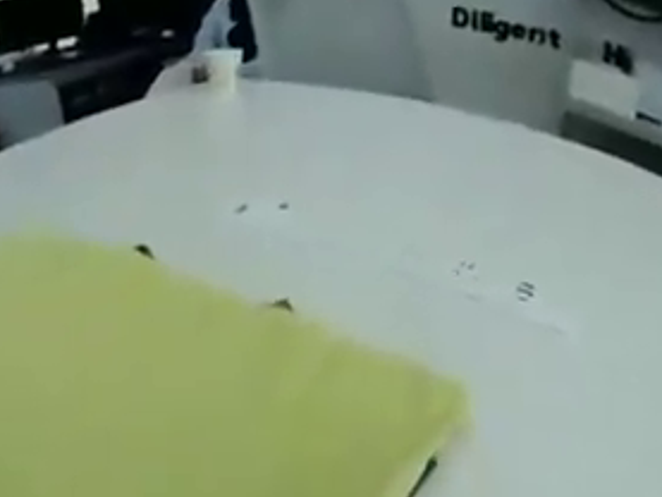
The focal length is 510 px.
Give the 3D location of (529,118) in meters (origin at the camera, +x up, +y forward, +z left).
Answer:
(0.668, 2.285, -0.973)

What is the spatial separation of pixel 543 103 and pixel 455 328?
2.30 metres

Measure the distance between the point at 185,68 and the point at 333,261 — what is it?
172.3 cm

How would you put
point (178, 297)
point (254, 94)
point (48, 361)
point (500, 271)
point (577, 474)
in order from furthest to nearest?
point (254, 94)
point (500, 271)
point (178, 297)
point (48, 361)
point (577, 474)

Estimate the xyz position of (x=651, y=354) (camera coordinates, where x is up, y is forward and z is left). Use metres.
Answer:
(-0.053, 0.289, -0.221)

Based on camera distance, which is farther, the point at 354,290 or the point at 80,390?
the point at 354,290

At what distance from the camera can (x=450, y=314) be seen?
0.986 feet

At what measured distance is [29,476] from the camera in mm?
154

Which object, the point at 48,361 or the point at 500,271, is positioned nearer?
the point at 48,361

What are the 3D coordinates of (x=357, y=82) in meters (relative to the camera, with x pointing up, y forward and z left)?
(0.402, 1.178, -0.077)

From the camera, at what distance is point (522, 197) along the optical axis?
50.4cm

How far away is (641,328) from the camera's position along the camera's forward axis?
0.31m

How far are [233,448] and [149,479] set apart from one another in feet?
0.11

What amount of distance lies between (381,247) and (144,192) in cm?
22.8

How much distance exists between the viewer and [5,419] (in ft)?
0.59

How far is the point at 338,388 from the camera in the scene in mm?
216

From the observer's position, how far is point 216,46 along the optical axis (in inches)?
74.54

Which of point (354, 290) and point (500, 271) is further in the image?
point (500, 271)

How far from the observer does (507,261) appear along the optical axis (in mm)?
372

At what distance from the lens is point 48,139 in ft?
2.17

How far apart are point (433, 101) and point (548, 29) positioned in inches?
52.00

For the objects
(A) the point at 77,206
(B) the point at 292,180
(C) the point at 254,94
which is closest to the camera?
(A) the point at 77,206

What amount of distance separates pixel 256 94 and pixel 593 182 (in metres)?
0.58
